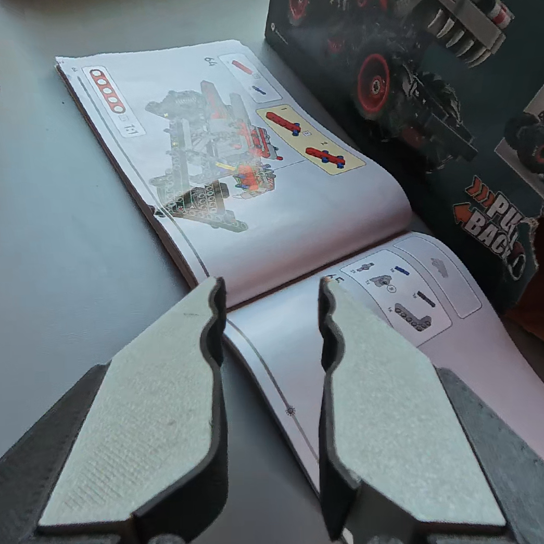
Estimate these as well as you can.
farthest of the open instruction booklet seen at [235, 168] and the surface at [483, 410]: The open instruction booklet seen at [235, 168].
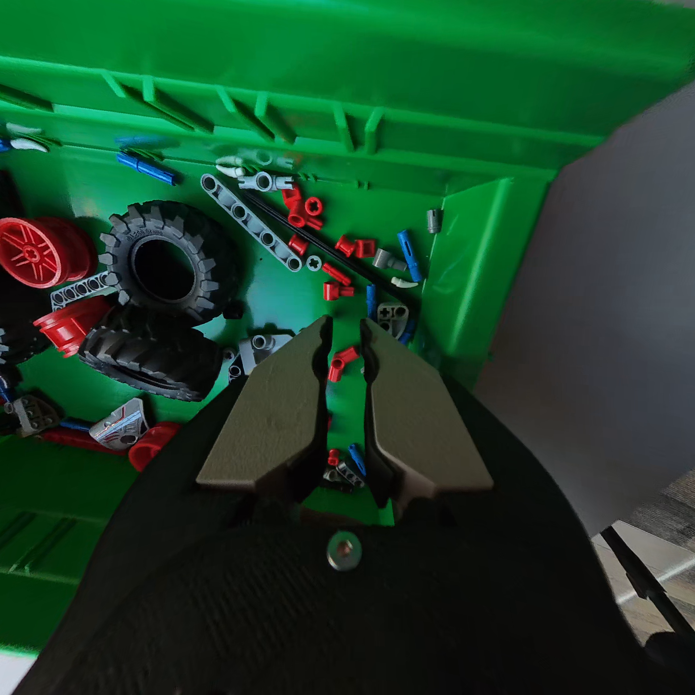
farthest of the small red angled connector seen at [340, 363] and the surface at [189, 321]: The small red angled connector seen at [340, 363].
